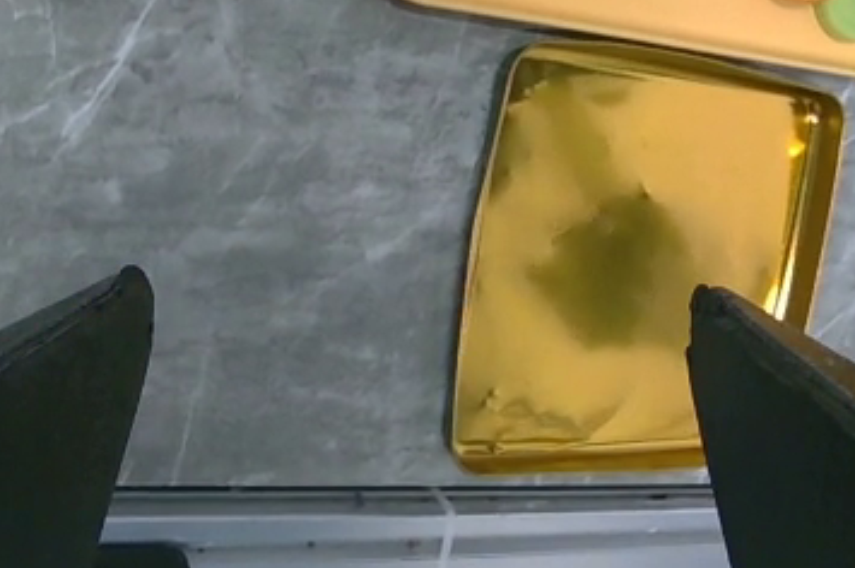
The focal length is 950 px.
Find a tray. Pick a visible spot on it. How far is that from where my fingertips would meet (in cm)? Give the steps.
Where the fingertips would meet: pixel (416, 301), depth ≈ 14.9 cm
Tray: pixel (653, 172), depth ≈ 40.0 cm
Forward = object depth − fingertip depth = 40.0 − 14.9 = 25.1 cm
Right of the fingertips ≈ 9.1 cm
Down from the fingertips ≈ -2.5 cm
Straight-line distance = √(forward² + right² + down²) = √(25.1² + 9.1² + (-2.5)²) = 26.8 cm
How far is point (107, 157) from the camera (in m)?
0.309
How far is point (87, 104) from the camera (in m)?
0.303
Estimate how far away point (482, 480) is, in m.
0.394
